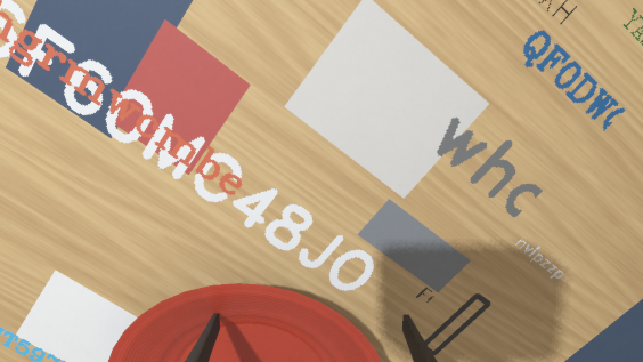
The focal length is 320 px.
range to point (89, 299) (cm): 16.8
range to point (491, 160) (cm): 15.4
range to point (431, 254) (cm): 16.8
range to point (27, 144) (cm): 14.2
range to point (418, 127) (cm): 14.8
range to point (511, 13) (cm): 13.6
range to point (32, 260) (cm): 16.0
